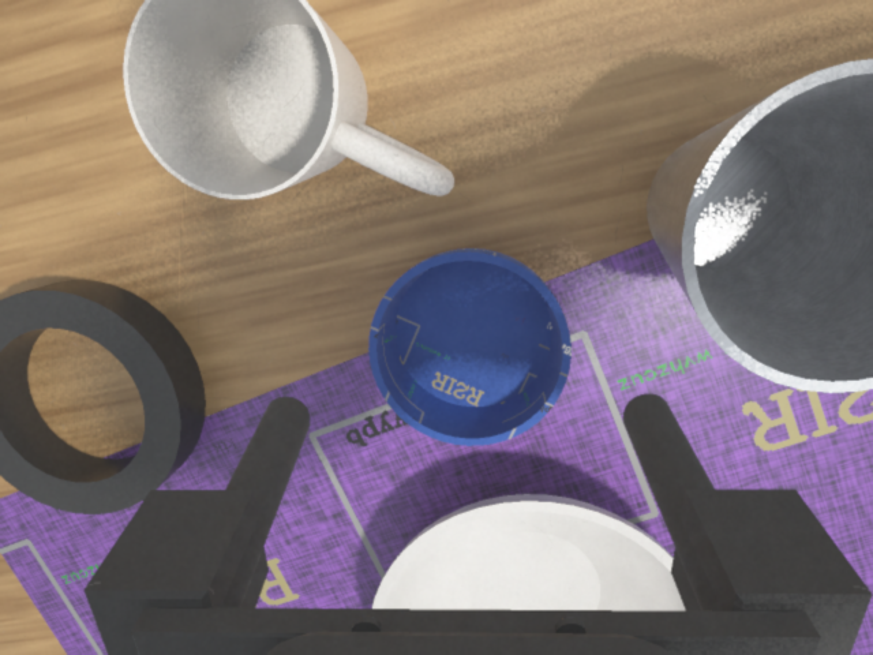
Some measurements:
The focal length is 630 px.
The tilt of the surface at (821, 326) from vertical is 7 deg.
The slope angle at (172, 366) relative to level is 89 deg.
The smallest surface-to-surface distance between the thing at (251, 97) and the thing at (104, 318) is 8.4 cm.
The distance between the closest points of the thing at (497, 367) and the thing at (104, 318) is 9.3 cm.
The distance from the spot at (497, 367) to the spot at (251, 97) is 15.4 cm.
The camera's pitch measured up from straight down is 17 deg.
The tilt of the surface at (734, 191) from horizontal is 0 deg.
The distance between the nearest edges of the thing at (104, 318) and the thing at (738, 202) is 21.0 cm.
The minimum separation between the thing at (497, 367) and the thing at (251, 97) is 2.2 cm.
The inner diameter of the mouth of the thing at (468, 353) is 7.4 cm.
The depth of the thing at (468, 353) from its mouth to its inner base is 2.7 cm.
